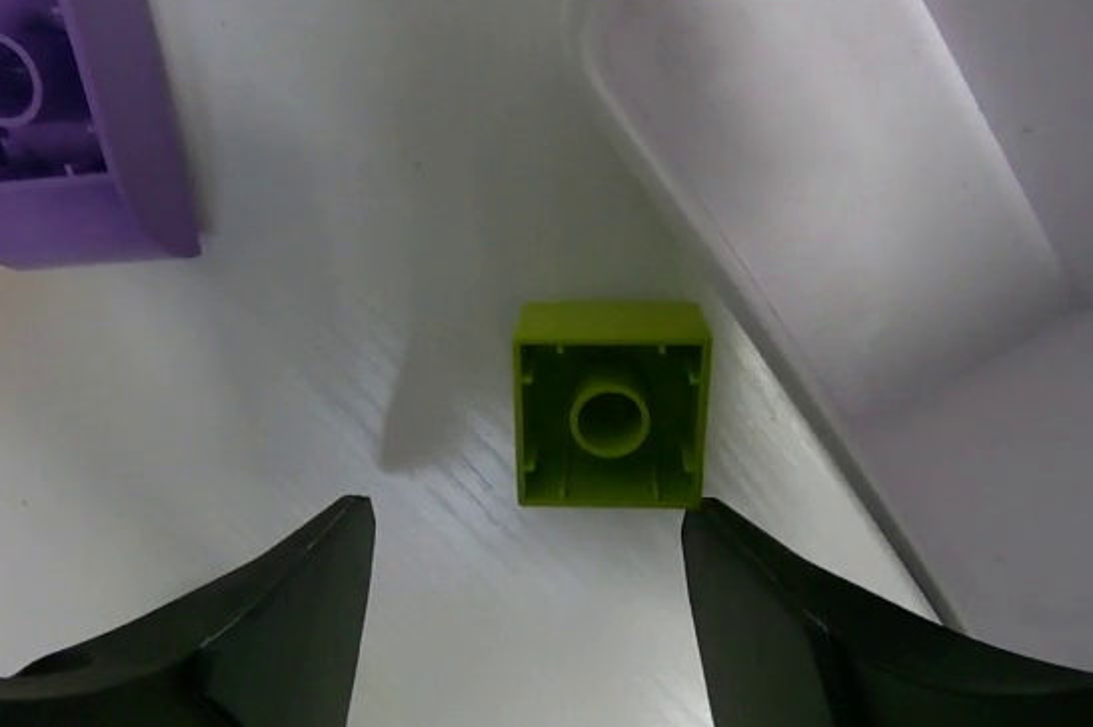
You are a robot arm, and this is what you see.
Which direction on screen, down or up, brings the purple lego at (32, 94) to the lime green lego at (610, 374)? down
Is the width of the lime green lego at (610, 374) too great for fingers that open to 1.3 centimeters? Yes
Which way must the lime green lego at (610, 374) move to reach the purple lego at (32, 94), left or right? left
